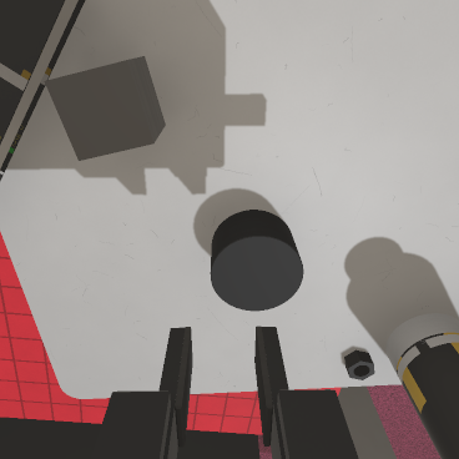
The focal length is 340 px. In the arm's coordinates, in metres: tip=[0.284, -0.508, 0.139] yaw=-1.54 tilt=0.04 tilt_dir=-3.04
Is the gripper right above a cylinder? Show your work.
Cylinder: pixel (255, 261)
Going straight down, the gripper lands at: (222, 265)
Gap right in the picture ≈ 0.015 m
Gap up in the picture ≈ 0.002 m
Picture right, in the arm's axes = (cos(yaw), sin(yaw)) = (cos(-1.54), sin(-1.54)) = (0.031, -1.000)
Picture up, in the arm's axes = (-sin(yaw), cos(yaw)) = (1.000, 0.031)
Move = gap right × picture right + gap up × picture up = 0.015 × (0.031, -1.000) + 0.002 × (1.000, 0.031) = (0.002, -0.015) m
Target = tip + move = (0.284, -0.508) + (0.002, -0.015) = (0.286, -0.523) m
Length of the move = √(0.002² + (-0.015)²) = 0.015 m
Lined up (within 0.02 m)? 0.015 < 0.02, so yes
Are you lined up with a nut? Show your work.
Nut: pixel (362, 369)
Going straight down, the gripper lands at: (222, 265)
Gap right in the picture ≈ 0.091 m
Gap up in the picture ≈ -0.101 m
Picture right, in the arm's axes = (cos(yaw), sin(yaw)) = (cos(-1.54), sin(-1.54)) = (0.031, -1.000)
Picture up, in the arm's axes = (-sin(yaw), cos(yaw)) = (1.000, 0.031)
Move = gap right × picture right + gap up × picture up = 0.091 × (0.031, -1.000) + (-0.101) × (1.000, 0.031) = (-0.098, -0.094) m
Target = tip + move = (0.284, -0.508) + (-0.098, -0.094) = (0.186, -0.602) m
Length of the move = √((-0.098)² + (-0.094)²) = 0.136 m
Lined up (within 0.02 m)? 0.136 ≥ 0.02, so no
